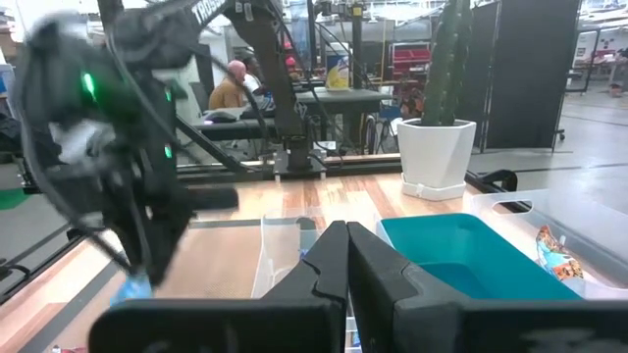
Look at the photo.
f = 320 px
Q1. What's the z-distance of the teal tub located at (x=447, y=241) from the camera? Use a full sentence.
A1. In this image, the depth of the teal tub located at (x=447, y=241) is roughly 0.406 metres.

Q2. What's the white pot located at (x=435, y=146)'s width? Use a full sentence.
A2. The white pot located at (x=435, y=146) is approximately 0.126 metres in width.

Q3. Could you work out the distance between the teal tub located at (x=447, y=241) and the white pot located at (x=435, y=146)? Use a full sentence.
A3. The white pot located at (x=435, y=146) lies at a distance from the teal tub located at (x=447, y=241) of about 0.235 metres.

